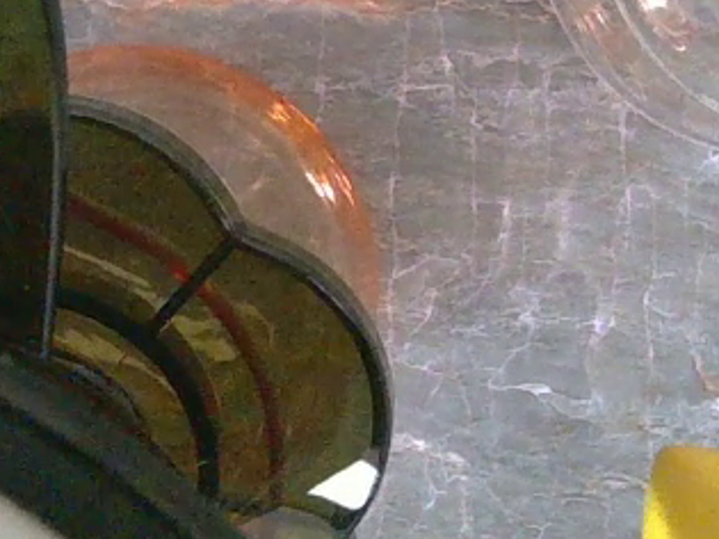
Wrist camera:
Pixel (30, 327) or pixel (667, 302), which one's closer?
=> Pixel (30, 327).
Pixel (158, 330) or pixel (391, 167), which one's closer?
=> Pixel (158, 330).
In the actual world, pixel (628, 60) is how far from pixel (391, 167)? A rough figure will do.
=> Around 2 inches.
